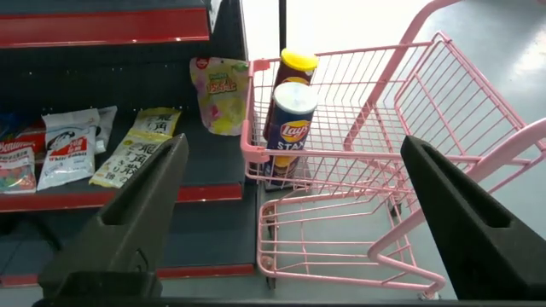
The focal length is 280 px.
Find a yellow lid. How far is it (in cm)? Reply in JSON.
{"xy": [300, 62], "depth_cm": 50.0}
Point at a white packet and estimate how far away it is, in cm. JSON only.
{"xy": [71, 127], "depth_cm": 77.1}
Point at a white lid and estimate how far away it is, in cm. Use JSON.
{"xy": [294, 96], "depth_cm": 42.8}
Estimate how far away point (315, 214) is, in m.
1.20
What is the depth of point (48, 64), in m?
0.75
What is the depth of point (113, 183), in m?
0.68
